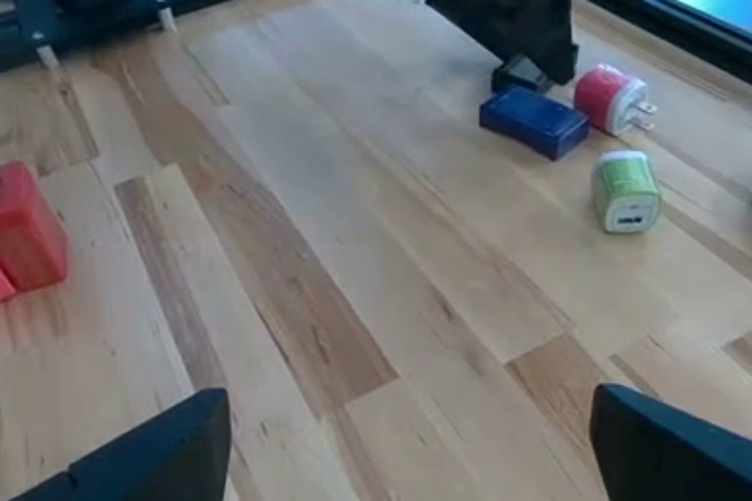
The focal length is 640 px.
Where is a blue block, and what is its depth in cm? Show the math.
Location: (519, 112)
Opposite edges: (490, 100), (579, 141)
Span in pixels = √((579 − 490)² + (141 − 100)²) = 98 px
Physical span ≈ 6.3 cm
Depth = focal length × physical span ÷ span in pixels = 640 × 6.3 ÷ 98 = 41.1 cm
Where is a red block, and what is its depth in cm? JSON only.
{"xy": [12, 219], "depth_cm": 32.8}
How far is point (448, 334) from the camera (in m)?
0.312
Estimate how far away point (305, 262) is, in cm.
35.4
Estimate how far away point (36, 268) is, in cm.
35.1
